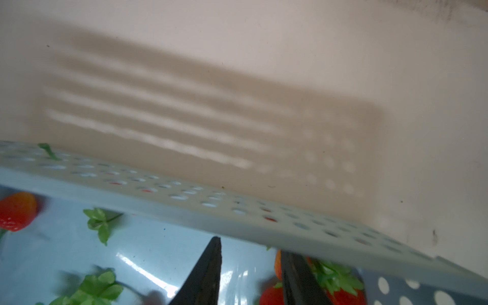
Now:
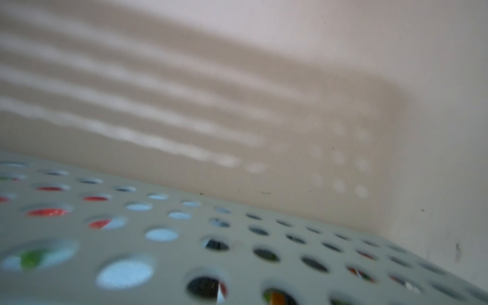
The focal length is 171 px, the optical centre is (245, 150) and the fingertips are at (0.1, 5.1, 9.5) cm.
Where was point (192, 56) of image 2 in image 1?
[216, 86]
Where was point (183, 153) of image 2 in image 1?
[210, 158]
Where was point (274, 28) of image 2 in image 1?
[276, 63]
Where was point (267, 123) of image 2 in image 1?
[272, 135]
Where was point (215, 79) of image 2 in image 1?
[232, 103]
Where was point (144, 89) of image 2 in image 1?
[183, 111]
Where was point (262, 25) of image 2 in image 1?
[267, 61]
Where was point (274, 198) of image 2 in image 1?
[279, 192]
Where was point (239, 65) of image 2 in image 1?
[250, 92]
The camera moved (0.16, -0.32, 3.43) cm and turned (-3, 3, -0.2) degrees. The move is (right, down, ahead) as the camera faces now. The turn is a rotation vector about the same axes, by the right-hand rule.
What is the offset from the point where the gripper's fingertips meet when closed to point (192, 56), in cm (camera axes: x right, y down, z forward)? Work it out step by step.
Same point in image 1: (216, 86)
Lens distortion: small
With the camera's turn undone = (216, 86) rotated by (3, -3, 0.2) degrees = (206, 75)
Shift in y = 75 - 56 = 19 px
Pixels from centre = 75 - 150 = -75 px
Depth = (focal length · move down - pixels from centre · move ahead) / shift = (171 · (-0.32) - (-75) · 3.43) / 19 = (-54.72 - (-257.25)) / 19 = 202.53 / 19 = 10.7 cm
Right of the camera ≈ -3.3 cm
Down from the camera ≈ -5.5 cm
From the fingertips = (right, down, depth) - fingertips = (-3.3, -5.5, 10.7) - (0.1, 5.1, 9.5) = (-3.4, -10.6, 1.2) cm
Between the fingers? no
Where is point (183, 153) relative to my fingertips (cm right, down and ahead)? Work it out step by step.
Same point in image 1: (210, 158)
Lens distortion: small
With the camera's turn undone = (210, 158) rotated by (3, -3, 0.2) degrees = (201, 149)
Shift in x = 201 - 183 = 18 px
Pixels from centre = 201 - 245 = -44 px
Depth = (focal length · move right - pixels from centre · move ahead) / shift = (171 · 0.16 - (-44) · 3.43) / 18 = (27.36 - (-150.92)) / 18 = 178.28 / 18 = 9.9 cm
Right of the camera = (x - centre x) · depth / focal length = (183 - 245) · 9.9 / 171 = -3.6 cm
Down from the camera = (y - centre y) · depth / focal length = (153 - 150) · 9.9 / 171 = 0.2 cm
From the fingertips = (right, down, depth) - fingertips = (-3.6, 0.2, 9.9) - (0.1, 5.1, 9.5) = (-3.7, -4.9, 0.4) cm
Between the fingers? no
